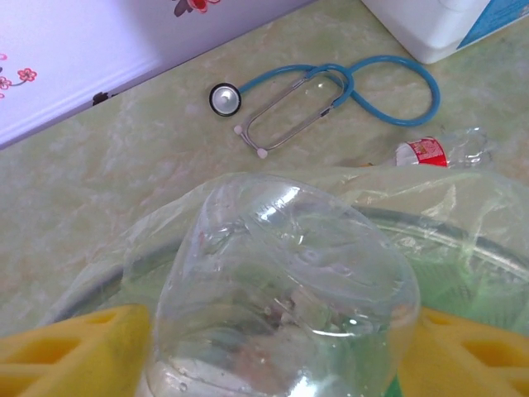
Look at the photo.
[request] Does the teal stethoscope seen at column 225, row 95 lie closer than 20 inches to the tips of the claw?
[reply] Yes.
